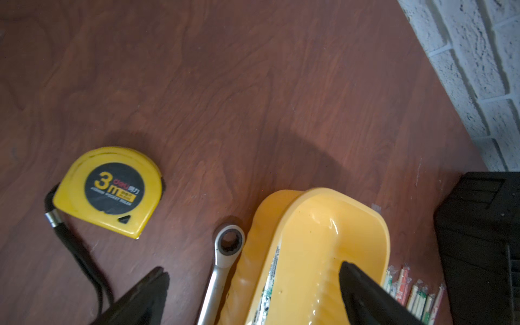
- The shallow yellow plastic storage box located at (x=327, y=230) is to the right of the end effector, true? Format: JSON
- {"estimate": true}
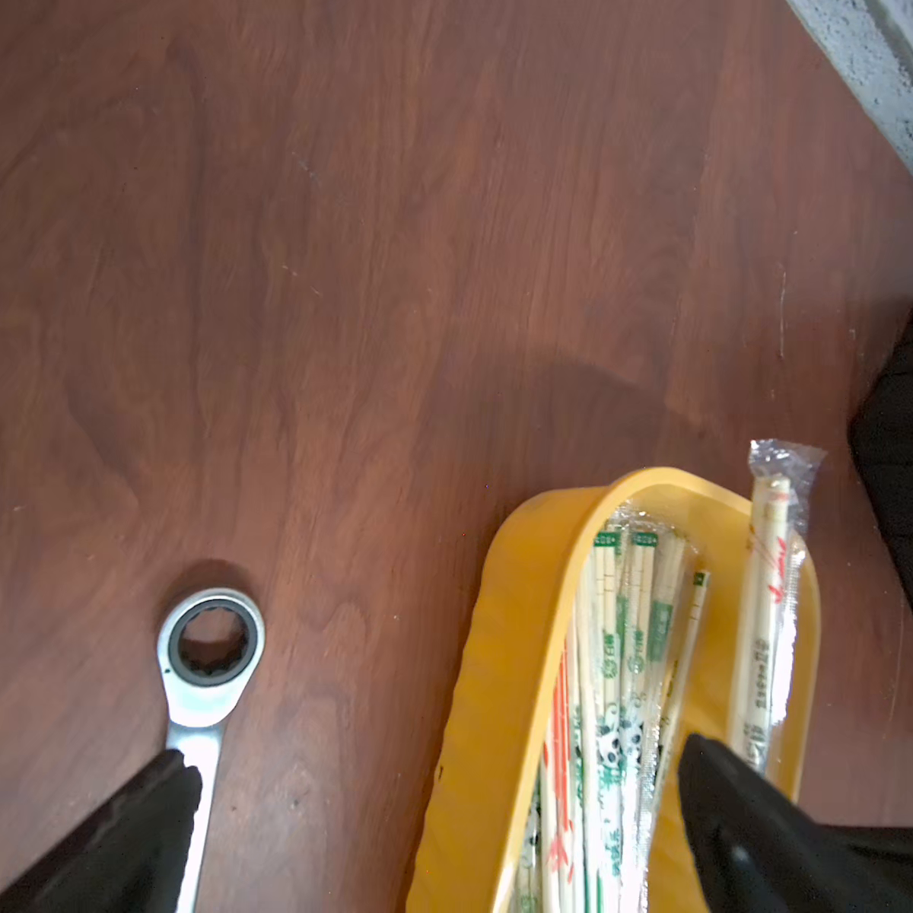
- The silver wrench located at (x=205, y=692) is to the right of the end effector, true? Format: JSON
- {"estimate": false}
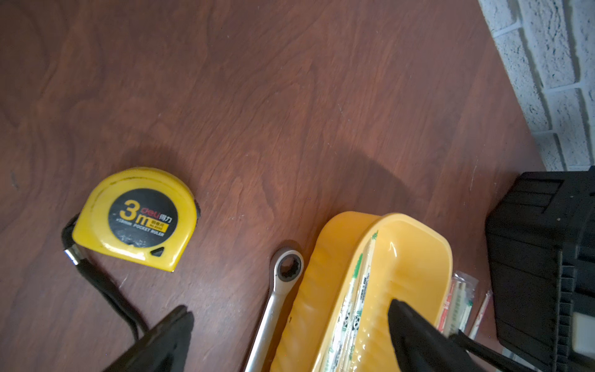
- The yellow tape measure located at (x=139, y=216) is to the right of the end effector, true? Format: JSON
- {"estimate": false}
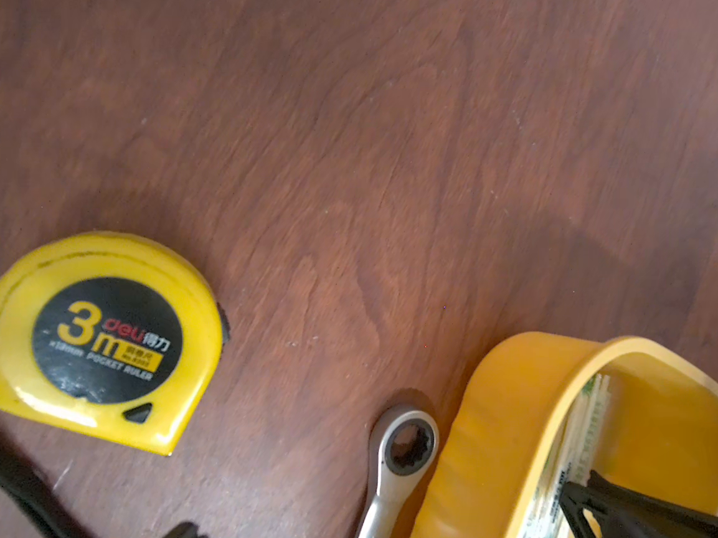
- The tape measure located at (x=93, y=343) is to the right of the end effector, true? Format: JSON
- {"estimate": false}
